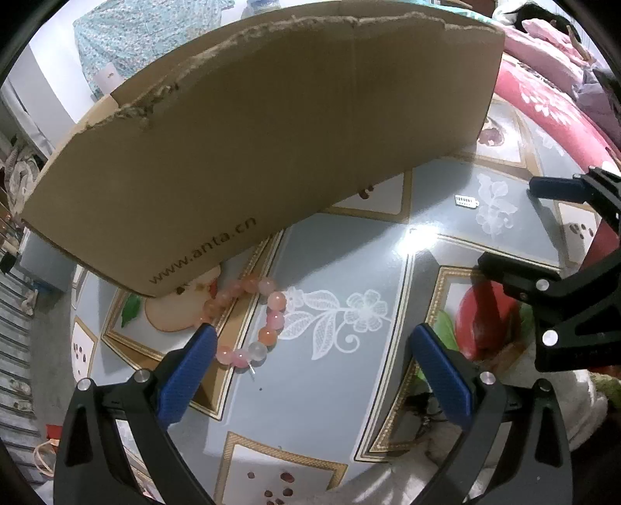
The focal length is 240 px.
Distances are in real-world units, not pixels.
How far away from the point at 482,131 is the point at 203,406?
1.025 feet

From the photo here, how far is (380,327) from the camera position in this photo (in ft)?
0.373

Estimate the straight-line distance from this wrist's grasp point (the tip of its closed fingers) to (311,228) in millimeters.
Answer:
57

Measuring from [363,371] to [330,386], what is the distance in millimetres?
18

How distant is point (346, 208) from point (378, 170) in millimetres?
33

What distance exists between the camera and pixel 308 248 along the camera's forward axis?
14.0 centimetres

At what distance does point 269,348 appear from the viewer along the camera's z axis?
11.8cm

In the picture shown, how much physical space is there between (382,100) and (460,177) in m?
0.095

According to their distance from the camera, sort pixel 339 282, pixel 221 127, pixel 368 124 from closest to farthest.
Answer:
pixel 221 127, pixel 368 124, pixel 339 282

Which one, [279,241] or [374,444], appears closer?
[374,444]

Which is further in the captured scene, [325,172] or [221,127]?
[325,172]

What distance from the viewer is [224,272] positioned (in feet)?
0.469

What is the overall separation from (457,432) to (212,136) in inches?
6.97

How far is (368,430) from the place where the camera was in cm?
9.2

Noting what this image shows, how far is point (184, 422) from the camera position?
0.104 metres

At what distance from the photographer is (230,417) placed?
0.104 m

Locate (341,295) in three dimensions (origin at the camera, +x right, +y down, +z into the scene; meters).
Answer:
(0.016, 0.018, 0.125)

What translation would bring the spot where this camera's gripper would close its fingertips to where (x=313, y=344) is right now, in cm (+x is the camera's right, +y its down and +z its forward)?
(0.1, 0.7, -1.5)

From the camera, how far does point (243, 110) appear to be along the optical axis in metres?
0.073

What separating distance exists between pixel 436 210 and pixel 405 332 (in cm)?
8.1

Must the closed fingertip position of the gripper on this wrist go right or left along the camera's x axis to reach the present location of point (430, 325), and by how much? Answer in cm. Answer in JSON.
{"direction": "right", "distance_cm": 6.2}

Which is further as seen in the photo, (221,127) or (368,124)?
(368,124)

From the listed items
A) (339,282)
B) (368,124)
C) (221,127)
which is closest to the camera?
(221,127)

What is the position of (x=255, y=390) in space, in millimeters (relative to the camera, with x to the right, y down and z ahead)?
(-29, 67, 109)

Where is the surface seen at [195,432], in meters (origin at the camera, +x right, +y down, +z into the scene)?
(-0.067, 0.100, 0.100)

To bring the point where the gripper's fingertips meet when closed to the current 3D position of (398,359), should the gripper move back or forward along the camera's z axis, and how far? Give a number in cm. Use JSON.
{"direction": "back", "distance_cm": 2.5}

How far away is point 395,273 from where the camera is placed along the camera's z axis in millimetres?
125
